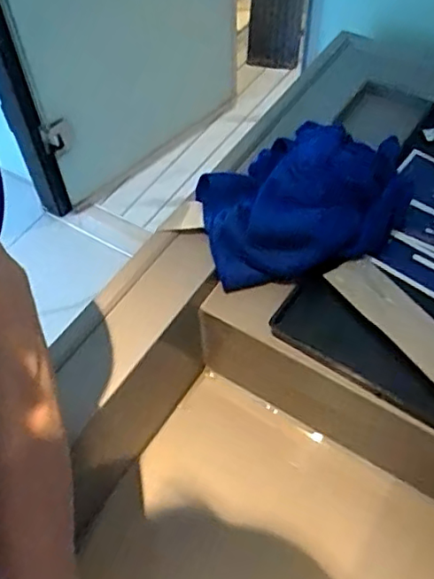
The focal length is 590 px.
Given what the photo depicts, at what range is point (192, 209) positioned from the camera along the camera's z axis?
1.828 feet

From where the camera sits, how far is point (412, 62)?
0.758m

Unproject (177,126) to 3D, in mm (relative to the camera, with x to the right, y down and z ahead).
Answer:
(-123, -510, 1837)

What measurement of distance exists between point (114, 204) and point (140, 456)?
1.108 meters

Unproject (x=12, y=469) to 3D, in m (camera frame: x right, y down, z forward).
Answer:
(-0.115, 0.101, 0.333)

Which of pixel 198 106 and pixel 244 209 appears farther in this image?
pixel 198 106

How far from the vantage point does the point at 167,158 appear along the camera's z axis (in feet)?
5.724

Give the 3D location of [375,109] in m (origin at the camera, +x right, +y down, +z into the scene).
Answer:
(0.187, -0.212, 0.696)

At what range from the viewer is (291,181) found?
0.538m

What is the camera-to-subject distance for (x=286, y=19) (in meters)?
1.879

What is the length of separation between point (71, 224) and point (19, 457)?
127.6 cm

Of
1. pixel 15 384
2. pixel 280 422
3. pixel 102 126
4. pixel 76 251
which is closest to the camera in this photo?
pixel 15 384

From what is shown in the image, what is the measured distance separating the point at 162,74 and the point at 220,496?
147.1 cm

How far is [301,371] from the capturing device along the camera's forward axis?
525 mm

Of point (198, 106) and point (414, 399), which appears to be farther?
point (198, 106)

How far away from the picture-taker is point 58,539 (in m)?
0.352

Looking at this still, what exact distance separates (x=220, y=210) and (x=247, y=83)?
1.440 metres

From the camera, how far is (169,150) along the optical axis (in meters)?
1.767

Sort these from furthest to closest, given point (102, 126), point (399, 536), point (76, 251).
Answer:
point (102, 126), point (76, 251), point (399, 536)

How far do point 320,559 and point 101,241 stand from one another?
1.142 metres

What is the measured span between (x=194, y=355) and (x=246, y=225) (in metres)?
0.185

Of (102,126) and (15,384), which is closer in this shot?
(15,384)

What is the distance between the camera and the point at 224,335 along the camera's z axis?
56.5cm
